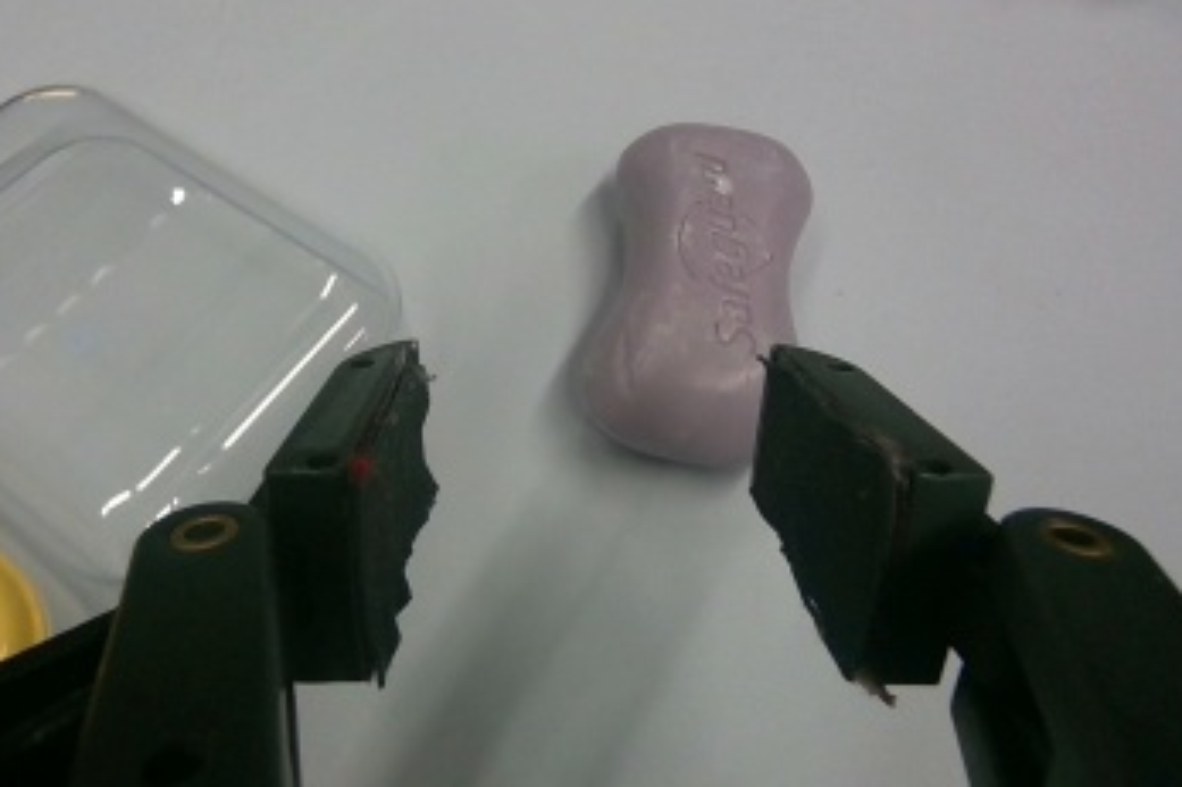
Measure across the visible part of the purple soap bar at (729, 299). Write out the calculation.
True span ≈ 3.7 cm
Opposite edges: (624, 280), (789, 310)
Span in pixels = √((789 − 624)² + (310 − 280)²) = 168 px
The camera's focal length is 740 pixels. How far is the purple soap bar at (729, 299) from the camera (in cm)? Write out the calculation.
Depth = focal length × true span / span in pixels = 740 × 3.7 / 168 = 16.3 cm
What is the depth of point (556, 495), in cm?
17.4
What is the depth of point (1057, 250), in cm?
20.9
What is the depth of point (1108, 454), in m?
0.181
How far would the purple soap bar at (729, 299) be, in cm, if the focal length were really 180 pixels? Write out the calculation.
Depth = focal length × true span / span in pixels = 180 × 3.7 / 168 = 4.0 cm
